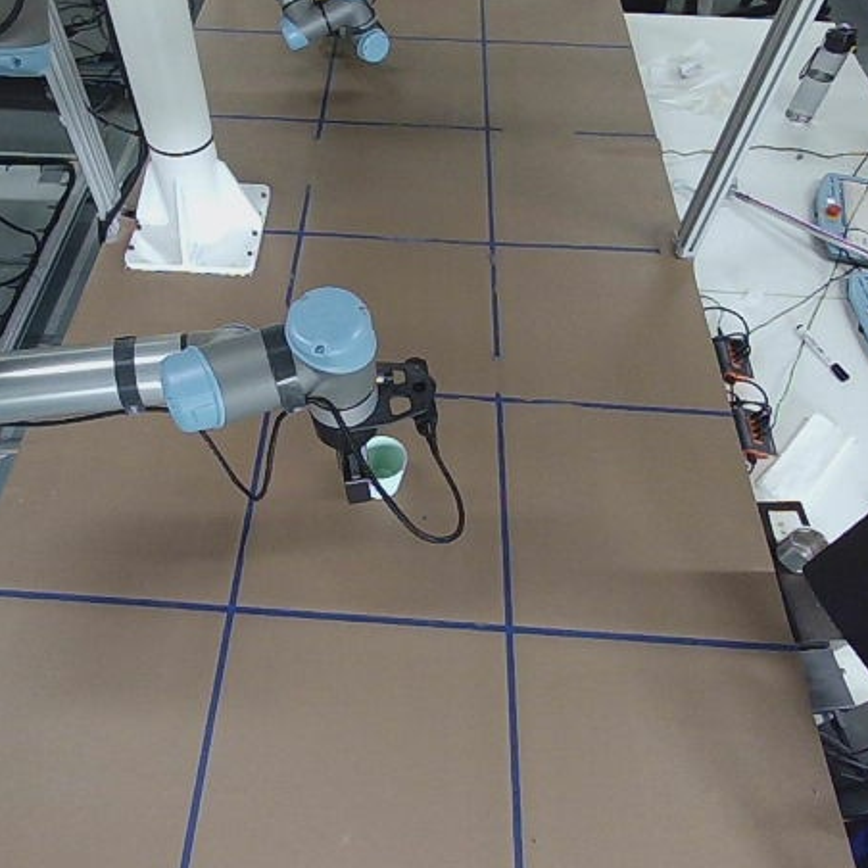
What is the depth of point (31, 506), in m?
1.117
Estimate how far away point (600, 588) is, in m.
1.042
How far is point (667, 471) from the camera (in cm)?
115.7
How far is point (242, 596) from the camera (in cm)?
103.4
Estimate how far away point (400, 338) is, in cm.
131.7
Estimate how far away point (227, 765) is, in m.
0.909
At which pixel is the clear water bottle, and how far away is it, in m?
(820, 70), 1.816 m
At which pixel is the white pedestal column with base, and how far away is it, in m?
(196, 216), 1.383 m
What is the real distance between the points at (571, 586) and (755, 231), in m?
1.088
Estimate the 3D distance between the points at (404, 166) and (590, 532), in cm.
95.4
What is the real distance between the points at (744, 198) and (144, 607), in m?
1.611
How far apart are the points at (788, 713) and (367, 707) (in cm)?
56.0
